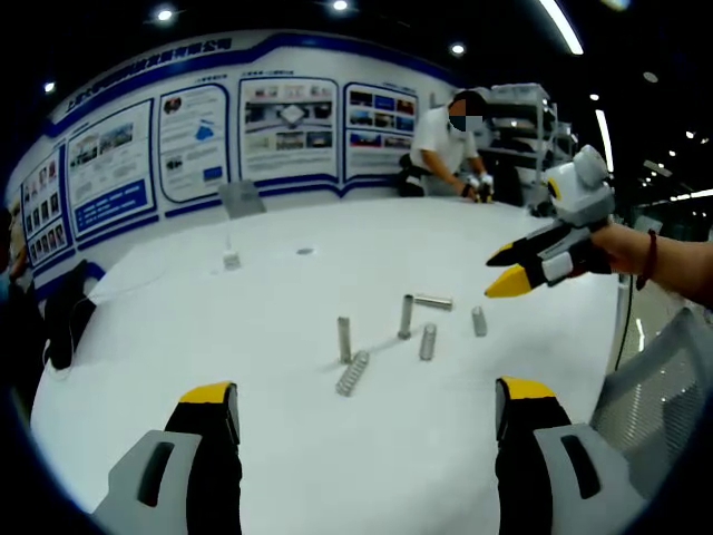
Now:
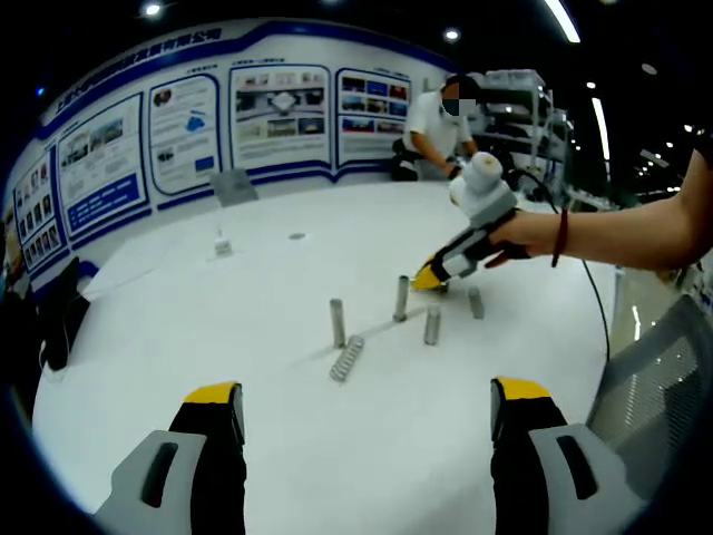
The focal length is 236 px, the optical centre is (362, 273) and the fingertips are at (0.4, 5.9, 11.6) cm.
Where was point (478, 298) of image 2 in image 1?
[481, 316]
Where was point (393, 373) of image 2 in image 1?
[397, 388]
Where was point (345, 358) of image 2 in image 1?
[351, 373]
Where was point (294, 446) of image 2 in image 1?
[298, 454]
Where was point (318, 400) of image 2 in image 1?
[323, 412]
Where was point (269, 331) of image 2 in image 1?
[275, 344]
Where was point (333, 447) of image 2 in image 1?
[336, 457]
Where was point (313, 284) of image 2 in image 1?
[320, 300]
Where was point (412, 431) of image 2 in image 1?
[414, 444]
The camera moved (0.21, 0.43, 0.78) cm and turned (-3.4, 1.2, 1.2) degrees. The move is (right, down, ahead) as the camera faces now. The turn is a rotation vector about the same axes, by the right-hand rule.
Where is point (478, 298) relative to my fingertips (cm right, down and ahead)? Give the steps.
Match in image 1: (481, 316)
Lens distortion: small
Without the rotation = (481, 316) rotated by (3.4, -1.2, -1.2) degrees = (475, 299)
Parallax in x = 475 − 478 = -3 px, too small to triangulate
Depth by eye ≈ 29.9 cm
Right of the camera ≈ 16.1 cm
Down from the camera ≈ 3.5 cm
Offset = (right, down, depth) − fingertips = (16.1, 3.5, 29.9) − (0.4, 5.9, 11.6) = (15.7, -2.4, 18.3) cm
Would closing now pinch that exact spot? no
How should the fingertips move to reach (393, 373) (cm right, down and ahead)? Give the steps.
Match in image 1: (397, 388)
Lens distortion: small
Without the rotation = (397, 388) rotated by (3.4, -1.2, -1.2) degrees = (393, 370)
Parallax in y = 370 − 373 = -3 px, too small to triangulate
Depth by eye ≈ 21.3 cm
Right of the camera ≈ 3.1 cm
Down from the camera ≈ 9.8 cm
Offset = (right, down, depth) − fingertips = (3.1, 9.8, 21.3) − (0.4, 5.9, 11.6) = (2.7, 3.9, 9.7) cm
Would closing now pinch that exact spot? no
